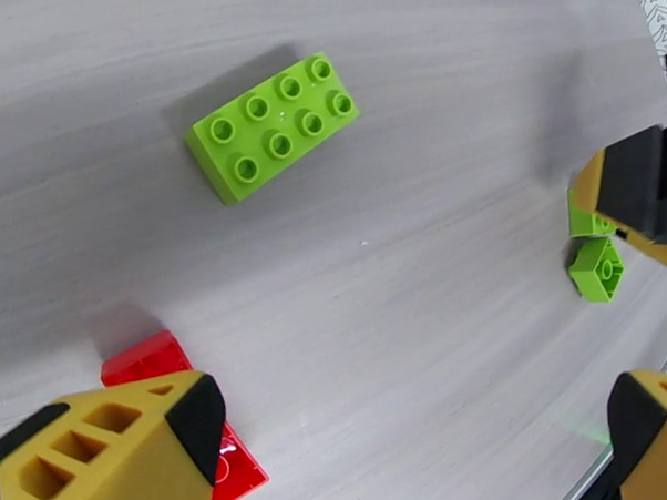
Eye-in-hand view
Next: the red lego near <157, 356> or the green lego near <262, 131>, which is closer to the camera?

The red lego.

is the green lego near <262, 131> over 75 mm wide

No.

